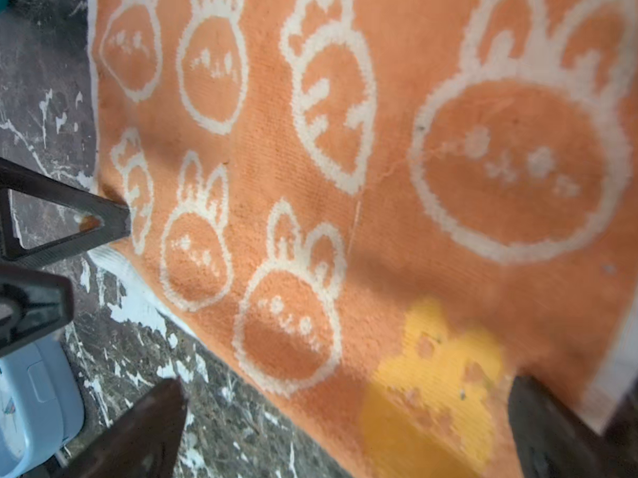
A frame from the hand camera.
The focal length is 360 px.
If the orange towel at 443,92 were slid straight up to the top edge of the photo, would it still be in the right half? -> Yes
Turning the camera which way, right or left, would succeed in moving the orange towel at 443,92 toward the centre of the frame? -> Right
